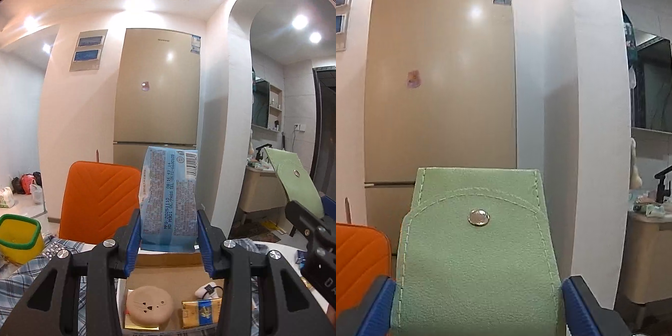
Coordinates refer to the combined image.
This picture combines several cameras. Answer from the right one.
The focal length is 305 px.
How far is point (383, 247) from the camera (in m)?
0.59
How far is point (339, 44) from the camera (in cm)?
134.8
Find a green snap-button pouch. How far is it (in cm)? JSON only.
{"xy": [477, 263], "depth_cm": 12.5}
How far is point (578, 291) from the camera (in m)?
0.10
